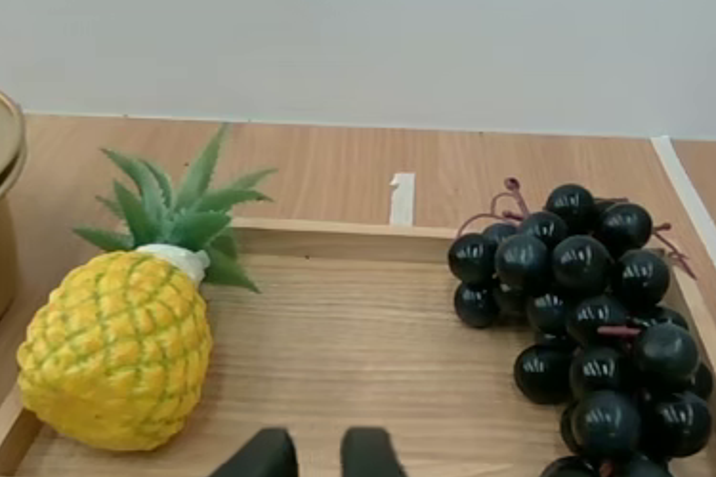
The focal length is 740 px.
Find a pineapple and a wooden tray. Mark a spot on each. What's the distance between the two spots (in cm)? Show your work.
Pineapple: at (115, 355), depth ≈ 22.4 cm
Wooden tray: at (352, 336), depth ≈ 30.8 cm
Offset across the image ≈ 6.6 cm
Depth offset = 30.8 - 22.4 = 8.4 cm
Straight-line distance = sqrt(offset across the image^2 + depth offset^2) = sqrt(6.6^2 + 8.4^2) = 10.7 cm
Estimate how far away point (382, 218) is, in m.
0.397
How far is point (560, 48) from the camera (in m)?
0.449
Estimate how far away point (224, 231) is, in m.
0.309
